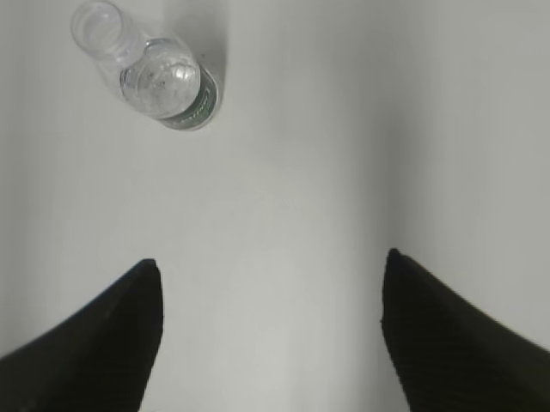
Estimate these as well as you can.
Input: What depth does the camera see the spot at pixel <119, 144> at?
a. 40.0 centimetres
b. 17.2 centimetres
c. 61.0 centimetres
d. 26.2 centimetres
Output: a
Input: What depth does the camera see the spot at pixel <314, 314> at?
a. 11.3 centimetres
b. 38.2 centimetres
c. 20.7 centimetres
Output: b
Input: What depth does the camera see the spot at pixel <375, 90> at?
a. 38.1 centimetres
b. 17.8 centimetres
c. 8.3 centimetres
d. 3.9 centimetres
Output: a
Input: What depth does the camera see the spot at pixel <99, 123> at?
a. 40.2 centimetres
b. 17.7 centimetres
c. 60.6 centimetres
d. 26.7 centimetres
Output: a
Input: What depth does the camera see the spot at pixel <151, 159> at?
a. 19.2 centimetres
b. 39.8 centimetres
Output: b
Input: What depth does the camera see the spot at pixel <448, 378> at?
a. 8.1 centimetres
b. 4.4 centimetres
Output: a
